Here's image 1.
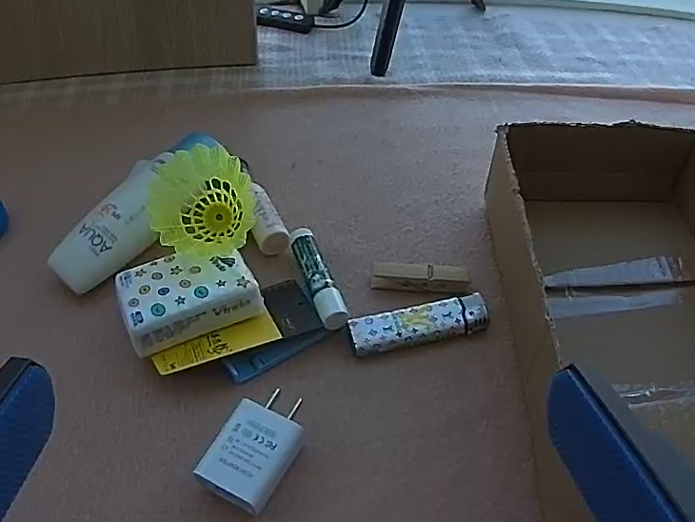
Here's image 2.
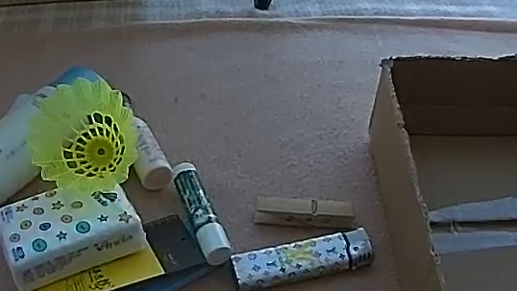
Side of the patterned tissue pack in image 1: left.
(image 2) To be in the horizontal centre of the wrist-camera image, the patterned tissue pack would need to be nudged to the right.
